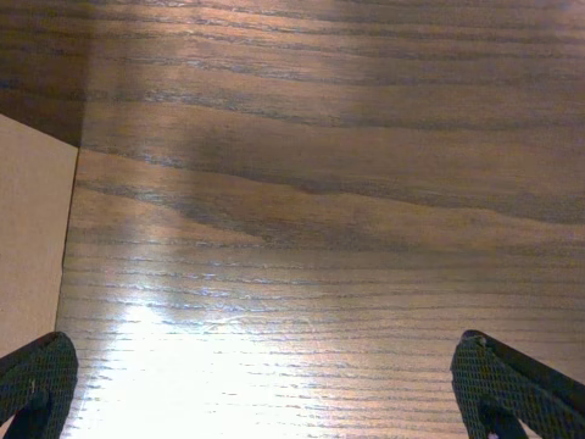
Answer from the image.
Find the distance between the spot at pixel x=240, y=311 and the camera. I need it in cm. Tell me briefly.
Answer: Around 14.9 cm.
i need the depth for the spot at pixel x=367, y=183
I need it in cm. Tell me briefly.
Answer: 15.5 cm.
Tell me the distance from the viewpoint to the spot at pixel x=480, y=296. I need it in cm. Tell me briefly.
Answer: Close to 15.8 cm.
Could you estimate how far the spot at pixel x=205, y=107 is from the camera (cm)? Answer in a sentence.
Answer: It's 15.0 cm away.
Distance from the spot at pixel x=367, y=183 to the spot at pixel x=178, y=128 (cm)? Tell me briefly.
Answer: Approximately 7.6 cm.
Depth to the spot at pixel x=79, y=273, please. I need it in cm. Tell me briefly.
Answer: About 14.4 cm.
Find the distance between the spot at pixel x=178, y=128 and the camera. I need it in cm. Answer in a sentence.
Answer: It's 14.9 cm away.
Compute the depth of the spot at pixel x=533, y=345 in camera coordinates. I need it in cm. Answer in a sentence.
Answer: Its depth is about 15.9 cm.
